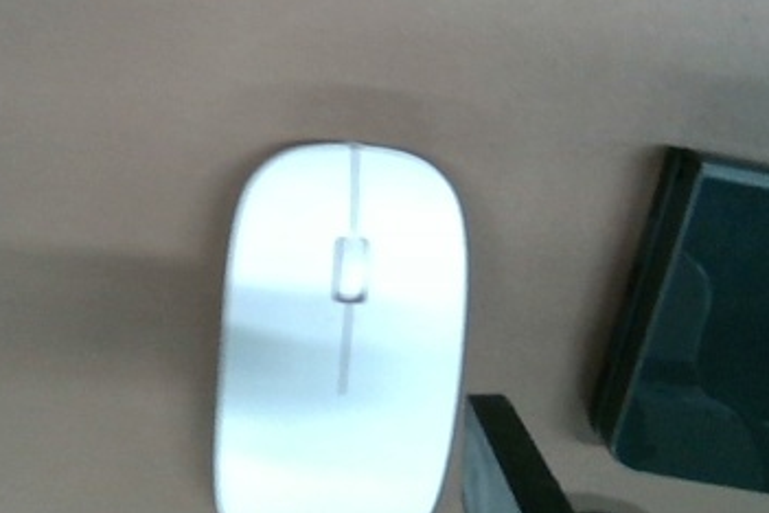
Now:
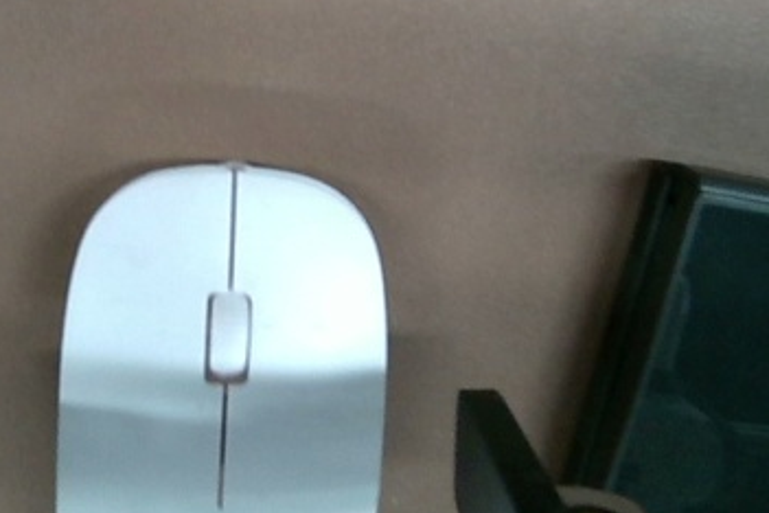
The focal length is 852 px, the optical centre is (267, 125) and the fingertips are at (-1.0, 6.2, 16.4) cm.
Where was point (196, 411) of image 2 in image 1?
[324, 327]
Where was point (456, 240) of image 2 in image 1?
[516, 203]
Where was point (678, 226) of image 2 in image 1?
[684, 195]
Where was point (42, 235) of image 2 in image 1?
[209, 197]
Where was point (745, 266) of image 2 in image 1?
[736, 226]
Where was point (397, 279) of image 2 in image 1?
[472, 232]
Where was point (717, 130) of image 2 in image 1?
[718, 123]
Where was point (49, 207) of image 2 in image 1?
[213, 175]
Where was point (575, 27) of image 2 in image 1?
[608, 44]
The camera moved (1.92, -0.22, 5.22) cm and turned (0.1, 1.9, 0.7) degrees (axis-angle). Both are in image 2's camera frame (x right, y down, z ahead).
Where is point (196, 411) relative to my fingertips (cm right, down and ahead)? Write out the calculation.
Match in image 1: (324, 327)
Lens distortion: small
With the camera's turn undone = (324, 327) rotated by (-0.1, -1.9, -0.7) degrees = (298, 328)
Shift in x = 298 - 196 = 102 px
Pixels from centre = 298 - 267 = 31 px
Depth = (focal length * move right - pixels from centre * move ahead) / shift = (852 * 1.92 - 31 * 5.22) / 102 = (1635.84 - 161.82) / 102 = 1474.02 / 102 = 14.5 cm
Right of the camera = (x - centre x) * depth / focal length = (196 - 267) * 14.5 / 852 = -1.2 cm
Down from the camera = (y - centre y) * depth / focal length = (411 - 125) * 14.5 / 852 = 4.9 cm
From the fingertips = (right, down, depth) - fingertips = (-1.2, 4.9, 14.5) - (-1.0, 6.2, 16.4) = (-0.2, -1.3, -1.9) cm
Between the fingers? maybe
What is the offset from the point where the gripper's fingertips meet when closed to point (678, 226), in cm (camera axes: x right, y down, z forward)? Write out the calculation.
Match in image 1: (684, 195)
Lens distortion: small
With the camera's turn undone = (684, 195) rotated by (-0.1, -1.9, -0.7) degrees = (650, 191)
Shift in y = 191 - 226 = -35 px
Pixels from centre = 191 - 125 = 66 px
Depth = (focal length * move down - pixels from centre * move ahead) / shift = (852 * (-0.22) - 66 * 5.22) / (-35) = (-187.44 - 344.52) / (-35) = -531.96 / (-35) = 15.2 cm
Right of the camera = (x - centre x) * depth / focal length = (678 - 267) * 15.2 / 852 = 7.3 cm
Down from the camera = (y - centre y) * depth / focal length = (226 - 125) * 15.2 / 852 = 1.8 cm
From the fingertips = (right, down, depth) - fingertips = (7.3, 1.8, 15.2) - (-1.0, 6.2, 16.4) = (8.3, -4.4, -1.2) cm
Between the fingers? no
